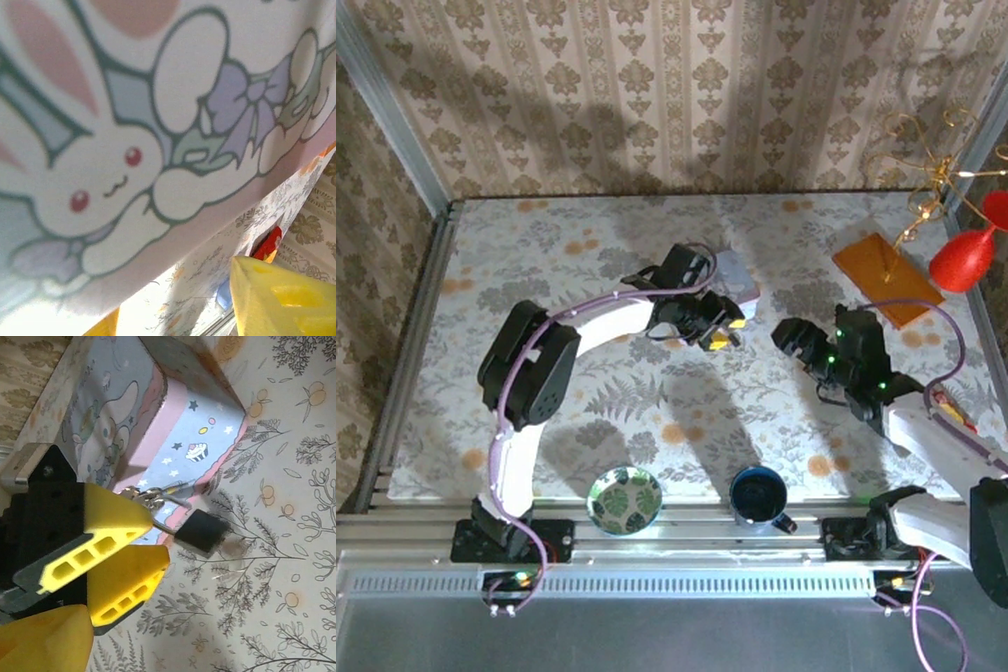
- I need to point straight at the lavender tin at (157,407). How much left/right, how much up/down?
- Jog 1.4 inches to the left and 1.6 inches up.
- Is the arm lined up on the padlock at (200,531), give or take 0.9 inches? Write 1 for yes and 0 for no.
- 0
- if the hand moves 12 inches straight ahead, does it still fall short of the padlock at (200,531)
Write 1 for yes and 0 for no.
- 0
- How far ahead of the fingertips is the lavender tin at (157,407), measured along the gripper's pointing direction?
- 4.7 inches or so.
